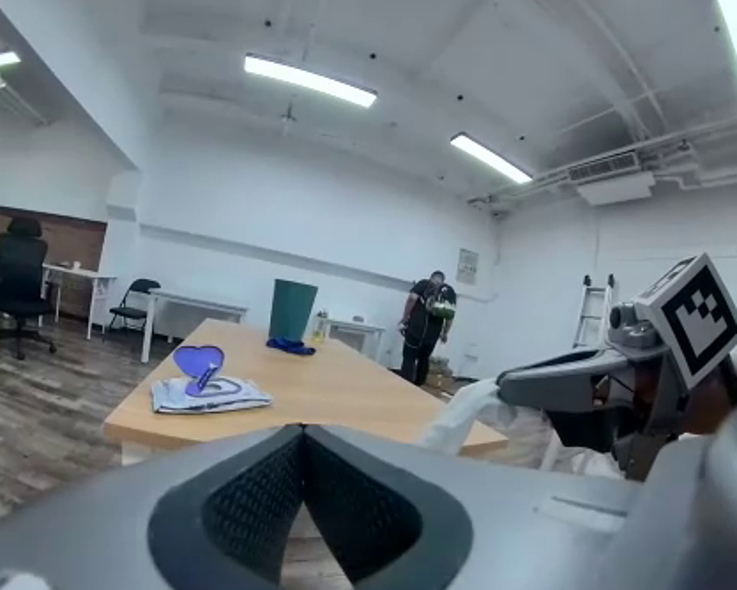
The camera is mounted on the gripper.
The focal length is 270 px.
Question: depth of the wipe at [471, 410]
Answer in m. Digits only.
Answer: 0.21

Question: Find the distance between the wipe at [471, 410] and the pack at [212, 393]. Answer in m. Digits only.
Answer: 0.41

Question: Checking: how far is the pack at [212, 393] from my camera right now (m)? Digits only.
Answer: 0.40

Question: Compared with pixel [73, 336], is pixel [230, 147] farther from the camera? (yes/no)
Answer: yes

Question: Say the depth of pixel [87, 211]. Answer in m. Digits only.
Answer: 2.17

